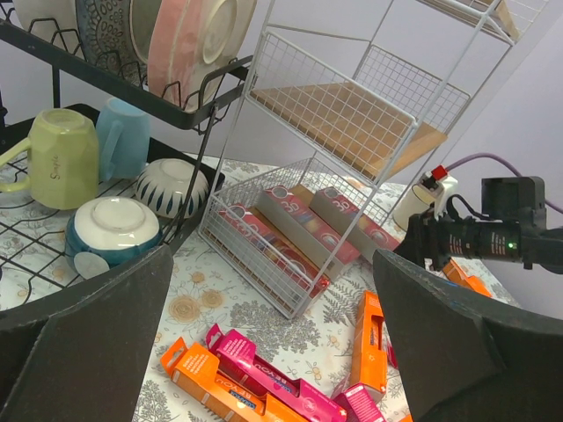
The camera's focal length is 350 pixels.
gripper approach distance the orange toothpaste carton seen at (192,368): 2 cm.
the red carton seen at (303,228) depth along approach from the fingertips: 27 cm.
the wooden board seen at (343,123) offset from the jaw tips along pointing direction: 25 cm.
